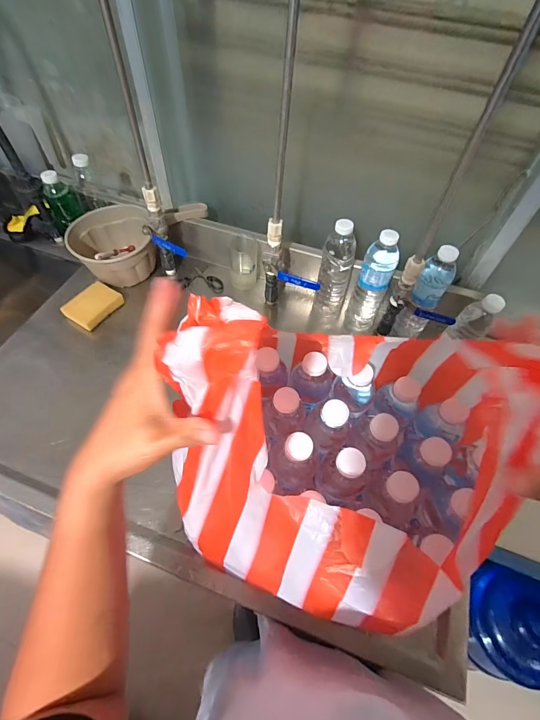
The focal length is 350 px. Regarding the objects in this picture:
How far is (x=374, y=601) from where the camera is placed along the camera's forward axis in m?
0.288

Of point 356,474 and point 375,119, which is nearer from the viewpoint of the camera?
point 356,474

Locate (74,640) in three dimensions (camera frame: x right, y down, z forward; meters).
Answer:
(-0.153, 0.220, 0.274)

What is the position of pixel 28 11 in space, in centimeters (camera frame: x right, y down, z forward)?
(-47.6, -68.8, 69.2)

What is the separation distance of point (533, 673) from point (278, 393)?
1048mm

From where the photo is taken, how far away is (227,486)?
286mm

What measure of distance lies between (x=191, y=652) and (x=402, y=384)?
4.793ft

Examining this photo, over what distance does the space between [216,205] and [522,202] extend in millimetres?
616

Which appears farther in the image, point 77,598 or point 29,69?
point 29,69

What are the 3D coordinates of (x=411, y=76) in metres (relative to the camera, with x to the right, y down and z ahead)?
(0.281, -0.563, 0.696)

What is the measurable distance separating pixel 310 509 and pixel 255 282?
58.6 centimetres

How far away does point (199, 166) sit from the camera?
77.7 centimetres

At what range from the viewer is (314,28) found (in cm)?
68.0

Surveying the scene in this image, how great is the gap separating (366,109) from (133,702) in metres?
1.857

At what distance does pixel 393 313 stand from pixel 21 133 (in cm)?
98.6

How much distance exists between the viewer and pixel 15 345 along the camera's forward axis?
70.3cm

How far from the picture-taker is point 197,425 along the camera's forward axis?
23.6 cm

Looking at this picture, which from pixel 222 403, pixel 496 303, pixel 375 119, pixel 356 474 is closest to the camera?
pixel 222 403

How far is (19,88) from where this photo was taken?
2.681 ft

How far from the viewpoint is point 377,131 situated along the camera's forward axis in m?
0.775

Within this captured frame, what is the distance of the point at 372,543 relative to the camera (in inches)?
11.41

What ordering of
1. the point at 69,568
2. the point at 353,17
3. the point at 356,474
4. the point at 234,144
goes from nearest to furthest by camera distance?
the point at 69,568 < the point at 356,474 < the point at 353,17 < the point at 234,144

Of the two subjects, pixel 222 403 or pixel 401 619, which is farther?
pixel 401 619
